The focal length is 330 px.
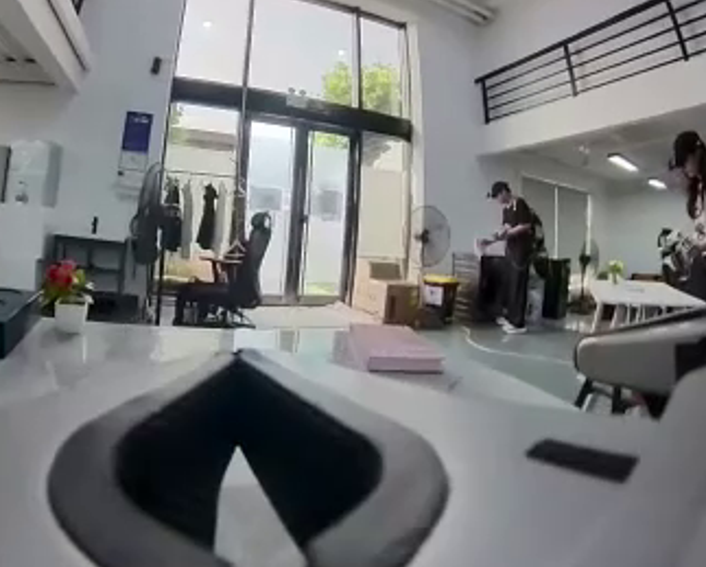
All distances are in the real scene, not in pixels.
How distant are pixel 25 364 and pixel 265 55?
439.0cm

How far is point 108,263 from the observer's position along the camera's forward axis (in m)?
2.597

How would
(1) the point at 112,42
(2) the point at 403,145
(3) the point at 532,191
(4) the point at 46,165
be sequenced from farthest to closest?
(3) the point at 532,191 > (2) the point at 403,145 > (1) the point at 112,42 > (4) the point at 46,165

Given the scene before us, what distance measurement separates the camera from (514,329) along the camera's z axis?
4.179 metres

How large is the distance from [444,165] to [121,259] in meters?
4.528

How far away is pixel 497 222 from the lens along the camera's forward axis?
570.7 centimetres

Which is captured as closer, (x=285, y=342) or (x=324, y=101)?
(x=285, y=342)

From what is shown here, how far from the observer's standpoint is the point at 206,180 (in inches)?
126.95

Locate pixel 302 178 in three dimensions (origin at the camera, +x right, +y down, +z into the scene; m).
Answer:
(-0.603, -1.338, 4.113)

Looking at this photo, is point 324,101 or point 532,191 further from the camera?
point 532,191

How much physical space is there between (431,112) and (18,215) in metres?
5.379

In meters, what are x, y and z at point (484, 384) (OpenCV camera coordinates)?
(0.253, 0.195, 0.673)

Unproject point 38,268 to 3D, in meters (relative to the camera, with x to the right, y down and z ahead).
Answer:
(-2.658, 0.037, 2.039)

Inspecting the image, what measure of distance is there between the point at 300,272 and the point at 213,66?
2.850 m

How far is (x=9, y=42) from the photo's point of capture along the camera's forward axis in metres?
1.309

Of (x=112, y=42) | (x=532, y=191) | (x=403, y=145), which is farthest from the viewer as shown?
(x=532, y=191)

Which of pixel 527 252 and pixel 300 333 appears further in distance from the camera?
pixel 527 252

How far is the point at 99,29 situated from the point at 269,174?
106.46 inches

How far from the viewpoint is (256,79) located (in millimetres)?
3466

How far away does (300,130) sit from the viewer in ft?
13.103

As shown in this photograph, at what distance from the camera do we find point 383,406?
1.803 ft

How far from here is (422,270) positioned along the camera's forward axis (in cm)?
472.6

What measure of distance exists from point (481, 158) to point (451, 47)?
1.919m
